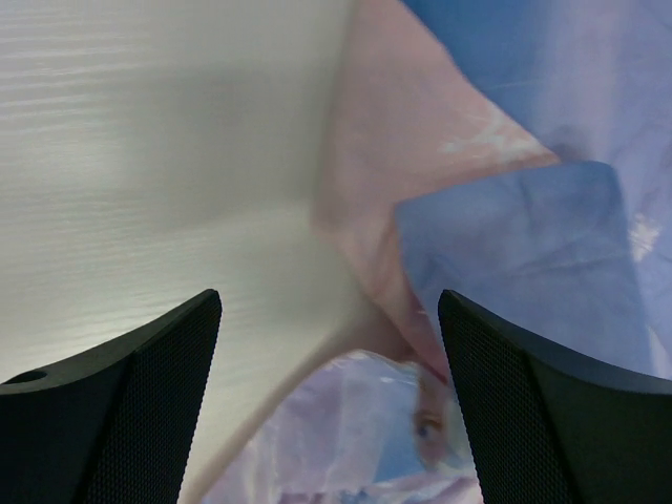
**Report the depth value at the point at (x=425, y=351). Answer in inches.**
8.1 inches

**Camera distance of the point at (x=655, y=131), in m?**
0.239 metres

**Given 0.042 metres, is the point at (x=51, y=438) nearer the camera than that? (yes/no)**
no

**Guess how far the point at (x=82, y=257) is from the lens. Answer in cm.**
16.9 centimetres

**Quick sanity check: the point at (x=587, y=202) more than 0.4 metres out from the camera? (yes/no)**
no

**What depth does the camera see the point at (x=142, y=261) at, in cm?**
17.6 centimetres

